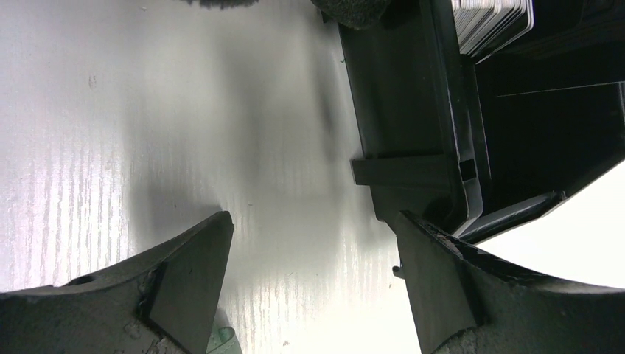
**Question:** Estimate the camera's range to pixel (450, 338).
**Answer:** 89 millimetres from the camera.

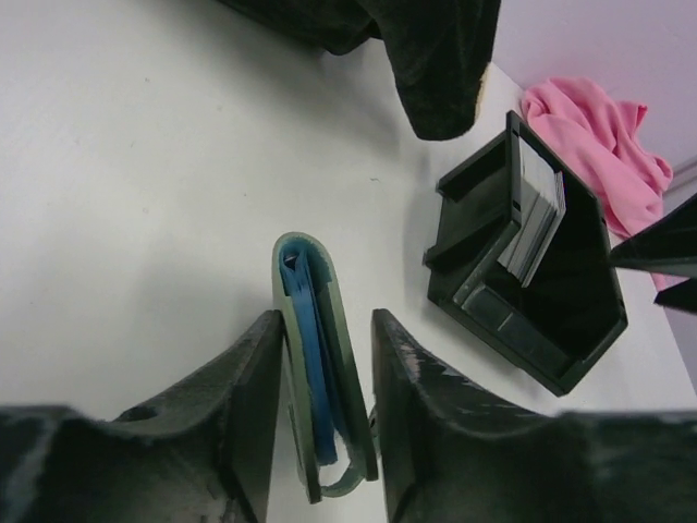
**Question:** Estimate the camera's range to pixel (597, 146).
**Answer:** 605 millimetres from the camera.

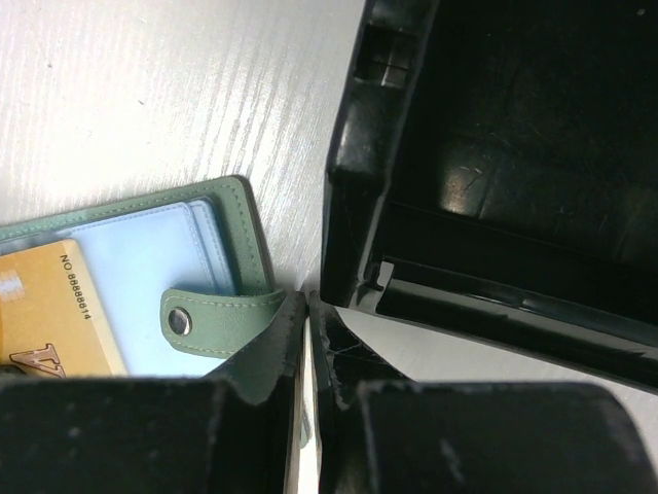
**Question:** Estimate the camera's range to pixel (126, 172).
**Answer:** 150 millimetres from the camera.

